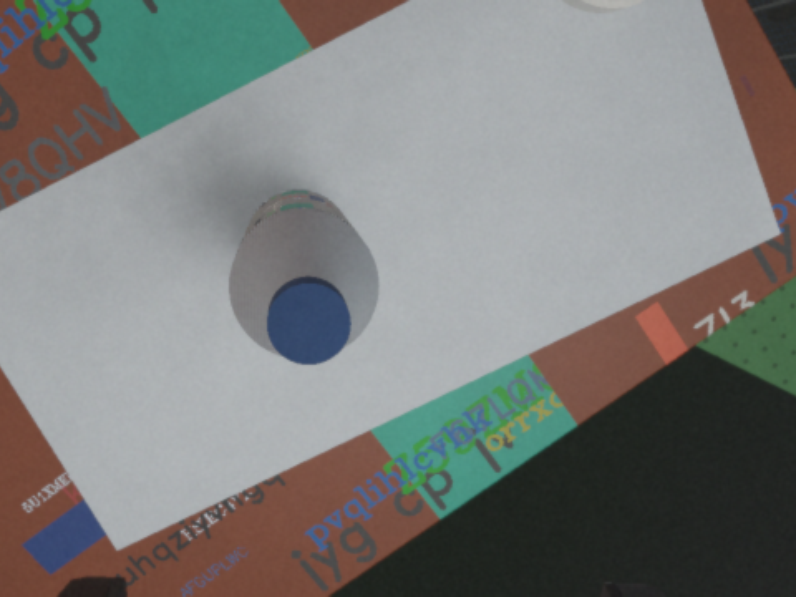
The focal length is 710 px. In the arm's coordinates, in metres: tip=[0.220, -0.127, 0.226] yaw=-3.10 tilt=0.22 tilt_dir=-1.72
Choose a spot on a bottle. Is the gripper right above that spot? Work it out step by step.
Bottle: at (304, 302)
Going straight down, the gripper lands at: (321, 342)
Error right in the picture ≈ -0.008 m
Error up in the picture ≈ 0.023 m
Picture right, in the arm's axes = (cos(yaw), sin(yaw)) = (cos(-3.10), sin(-3.10)) = (-0.999, -0.042)
Picture up, in the arm's axes = (-sin(yaw), cos(yaw)) = (0.042, -0.999)
Move = error right × picture right + error up × picture up = -0.008 × (-0.999, -0.042) + 0.023 × (0.042, -0.999) = (0.009, -0.023) m
Goal = tip + move = (0.220, -0.127) + (0.009, -0.023) = (0.229, -0.150) m
Length of the move = √(0.009² + (-0.023)²) = 0.025 m
Lined up (within 0.02 m)? 0.025 ≥ 0.02, so no
